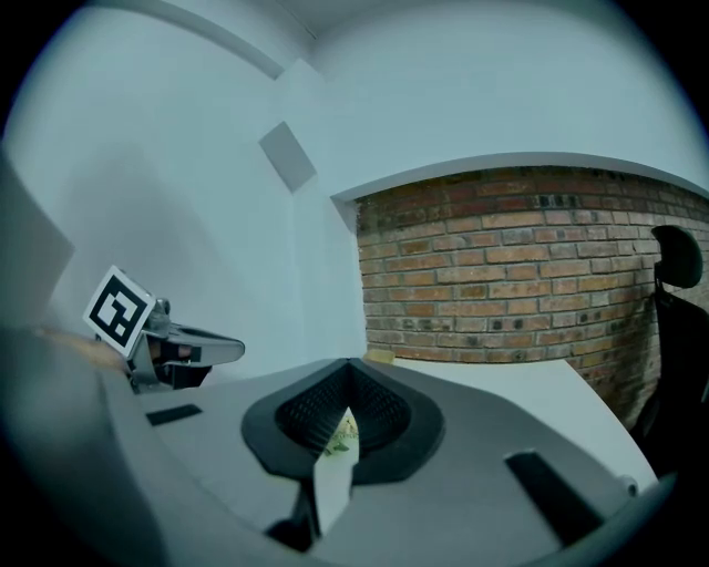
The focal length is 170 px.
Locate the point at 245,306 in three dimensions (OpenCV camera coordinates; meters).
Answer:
(-0.323, 0.075, 0.449)

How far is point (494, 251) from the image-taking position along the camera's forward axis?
45.2 cm

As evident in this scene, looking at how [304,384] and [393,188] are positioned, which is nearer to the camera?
[304,384]

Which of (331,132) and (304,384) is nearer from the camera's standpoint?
(304,384)

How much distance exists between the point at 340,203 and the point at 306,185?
14.8 centimetres

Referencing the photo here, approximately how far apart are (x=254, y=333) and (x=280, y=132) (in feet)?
2.17

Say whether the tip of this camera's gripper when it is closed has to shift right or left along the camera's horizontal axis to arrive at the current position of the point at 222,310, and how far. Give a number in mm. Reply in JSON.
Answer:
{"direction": "left", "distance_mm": 351}

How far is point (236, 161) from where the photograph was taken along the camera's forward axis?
40.8 cm

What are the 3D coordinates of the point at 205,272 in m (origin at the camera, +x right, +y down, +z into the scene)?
(-0.384, -0.022, 0.352)

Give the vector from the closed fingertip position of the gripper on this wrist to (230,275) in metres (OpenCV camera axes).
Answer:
(-0.341, -0.070, 0.309)

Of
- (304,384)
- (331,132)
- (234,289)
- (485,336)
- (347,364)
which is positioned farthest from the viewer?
(331,132)

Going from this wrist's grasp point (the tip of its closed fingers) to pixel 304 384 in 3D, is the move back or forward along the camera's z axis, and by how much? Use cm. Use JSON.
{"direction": "back", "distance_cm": 3.3}

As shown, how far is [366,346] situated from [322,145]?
2.794 ft

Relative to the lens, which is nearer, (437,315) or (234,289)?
(234,289)

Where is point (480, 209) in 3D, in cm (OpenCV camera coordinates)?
(43.2, -24.3, 46.2)

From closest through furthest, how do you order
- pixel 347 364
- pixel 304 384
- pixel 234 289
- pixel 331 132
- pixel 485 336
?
pixel 304 384 → pixel 347 364 → pixel 234 289 → pixel 485 336 → pixel 331 132

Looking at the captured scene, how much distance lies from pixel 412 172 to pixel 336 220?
1.025 ft

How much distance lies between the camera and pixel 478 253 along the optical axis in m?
0.48

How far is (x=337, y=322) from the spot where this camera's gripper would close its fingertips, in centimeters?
48.9

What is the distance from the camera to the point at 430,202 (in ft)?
1.78

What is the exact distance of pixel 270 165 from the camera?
0.52 meters

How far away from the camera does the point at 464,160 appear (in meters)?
0.36

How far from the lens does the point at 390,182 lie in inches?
20.07

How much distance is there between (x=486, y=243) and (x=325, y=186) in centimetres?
59.6

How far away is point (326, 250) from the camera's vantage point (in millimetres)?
554

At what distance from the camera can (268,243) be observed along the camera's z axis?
0.53 metres

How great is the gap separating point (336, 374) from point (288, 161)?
26.61 inches
